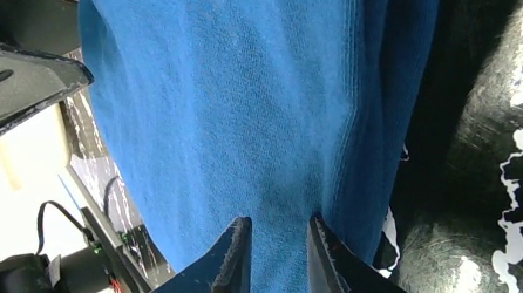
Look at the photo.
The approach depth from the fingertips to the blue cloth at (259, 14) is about 3.0 cm.
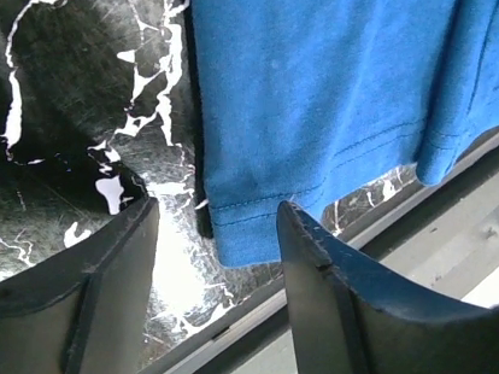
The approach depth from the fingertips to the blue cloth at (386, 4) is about 6.0 cm.
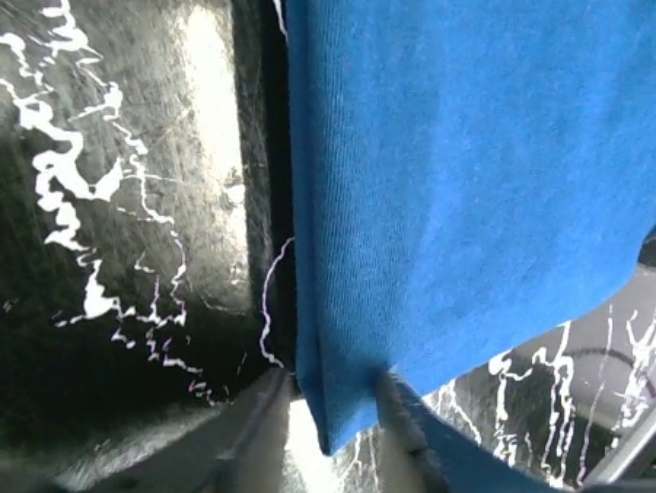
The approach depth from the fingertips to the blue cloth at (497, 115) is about 6.1 cm.
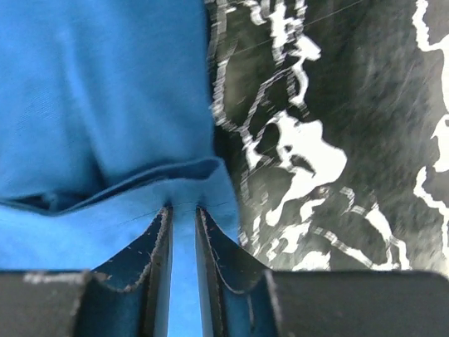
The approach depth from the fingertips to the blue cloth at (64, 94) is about 3.6 cm.
